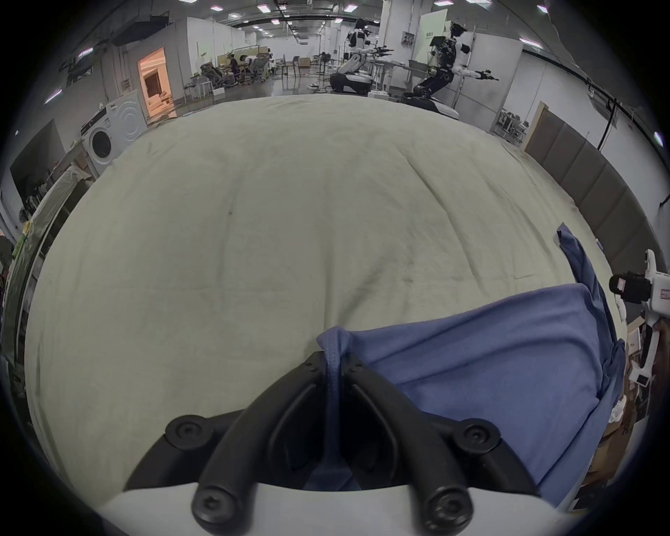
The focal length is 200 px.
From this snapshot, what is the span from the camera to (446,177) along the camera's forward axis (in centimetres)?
23.4

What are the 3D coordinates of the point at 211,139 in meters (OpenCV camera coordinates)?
(-0.229, -0.241, 0.268)

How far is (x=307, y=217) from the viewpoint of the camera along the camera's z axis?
0.533 feet

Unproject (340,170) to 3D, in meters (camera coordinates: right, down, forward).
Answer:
(0.006, -0.113, 0.209)

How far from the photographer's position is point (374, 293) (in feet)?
0.423

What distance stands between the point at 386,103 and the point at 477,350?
0.770 m

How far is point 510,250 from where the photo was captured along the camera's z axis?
170mm

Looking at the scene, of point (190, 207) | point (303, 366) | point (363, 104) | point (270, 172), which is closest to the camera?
point (303, 366)

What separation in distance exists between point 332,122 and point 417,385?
418mm

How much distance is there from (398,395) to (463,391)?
83mm

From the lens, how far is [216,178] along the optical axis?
7.59 inches

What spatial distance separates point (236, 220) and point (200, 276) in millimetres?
59

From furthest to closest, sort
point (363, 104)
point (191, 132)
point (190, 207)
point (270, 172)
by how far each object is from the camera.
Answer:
point (363, 104) > point (191, 132) > point (270, 172) > point (190, 207)

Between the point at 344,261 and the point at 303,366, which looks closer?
the point at 303,366

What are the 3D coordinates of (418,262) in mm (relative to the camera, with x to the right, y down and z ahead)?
(66, -5, 147)

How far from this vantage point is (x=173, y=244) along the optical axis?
13.9 cm

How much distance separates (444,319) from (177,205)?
0.275 meters

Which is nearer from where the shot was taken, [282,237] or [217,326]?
[217,326]

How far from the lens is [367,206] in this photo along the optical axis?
6.96 inches

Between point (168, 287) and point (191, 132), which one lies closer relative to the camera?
point (168, 287)

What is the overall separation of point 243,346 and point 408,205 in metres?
0.187

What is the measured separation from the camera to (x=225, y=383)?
0.091 meters

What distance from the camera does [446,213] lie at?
0.611ft
